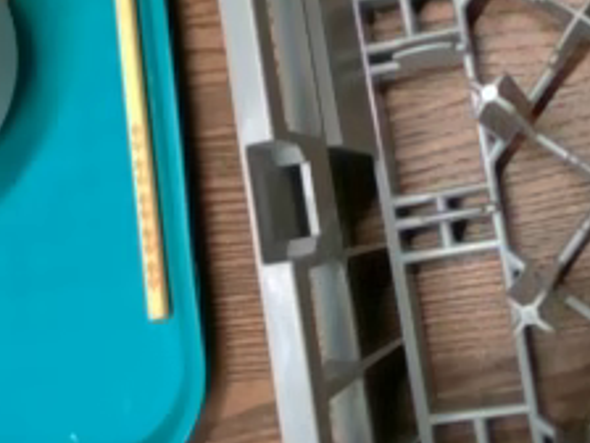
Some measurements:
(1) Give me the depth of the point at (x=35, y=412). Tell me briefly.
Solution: The distance between the lens and the point at (x=35, y=412) is 34.8 cm.
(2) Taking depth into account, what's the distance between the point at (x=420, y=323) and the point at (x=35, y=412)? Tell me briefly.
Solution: The point at (x=420, y=323) and the point at (x=35, y=412) are 15.7 cm apart.
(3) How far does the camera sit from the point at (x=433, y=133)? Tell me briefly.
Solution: Looking through the camera, the point at (x=433, y=133) is about 29.3 cm away.
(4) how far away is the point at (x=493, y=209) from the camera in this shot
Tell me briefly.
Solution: The range from the camera to the point at (x=493, y=209) is 27.3 cm.
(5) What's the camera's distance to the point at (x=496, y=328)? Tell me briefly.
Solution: Relative to the camera, the point at (x=496, y=328) sits at a depth of 28.6 cm.
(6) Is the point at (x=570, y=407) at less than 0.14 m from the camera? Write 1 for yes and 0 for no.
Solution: 0
